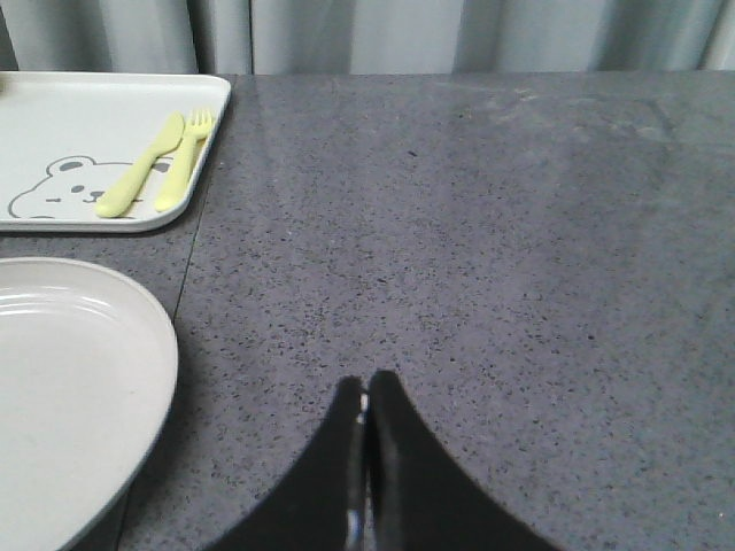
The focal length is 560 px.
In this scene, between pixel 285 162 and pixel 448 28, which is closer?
pixel 285 162

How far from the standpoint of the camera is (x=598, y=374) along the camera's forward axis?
0.30m

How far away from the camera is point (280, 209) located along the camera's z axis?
420mm

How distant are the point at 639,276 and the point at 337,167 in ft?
0.80

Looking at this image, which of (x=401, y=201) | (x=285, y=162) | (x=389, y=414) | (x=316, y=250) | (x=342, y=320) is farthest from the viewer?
(x=285, y=162)

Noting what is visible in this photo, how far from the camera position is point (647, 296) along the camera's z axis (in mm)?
354

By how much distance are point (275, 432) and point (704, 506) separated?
7.59 inches

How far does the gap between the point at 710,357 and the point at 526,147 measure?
0.26 meters

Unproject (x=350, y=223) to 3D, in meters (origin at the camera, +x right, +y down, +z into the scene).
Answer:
(-0.009, -0.028, 0.409)

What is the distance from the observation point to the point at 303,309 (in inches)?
13.23

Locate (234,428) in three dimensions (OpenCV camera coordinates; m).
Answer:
(-0.062, 0.080, 0.271)

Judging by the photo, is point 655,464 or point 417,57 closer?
point 655,464

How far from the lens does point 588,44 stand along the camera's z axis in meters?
0.66

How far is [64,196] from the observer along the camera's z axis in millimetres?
417

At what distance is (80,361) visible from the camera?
11.79 inches

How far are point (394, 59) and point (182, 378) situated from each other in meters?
0.49

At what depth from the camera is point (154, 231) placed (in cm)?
39.3

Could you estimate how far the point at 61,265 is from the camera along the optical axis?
12.74 inches

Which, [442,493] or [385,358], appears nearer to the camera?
[442,493]

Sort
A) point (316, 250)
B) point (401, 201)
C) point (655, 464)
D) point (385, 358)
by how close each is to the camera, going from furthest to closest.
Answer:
1. point (401, 201)
2. point (316, 250)
3. point (385, 358)
4. point (655, 464)

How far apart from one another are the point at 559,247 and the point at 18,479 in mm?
337

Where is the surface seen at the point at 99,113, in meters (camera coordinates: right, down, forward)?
(-0.246, -0.139, 0.531)

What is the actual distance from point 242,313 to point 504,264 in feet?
0.57
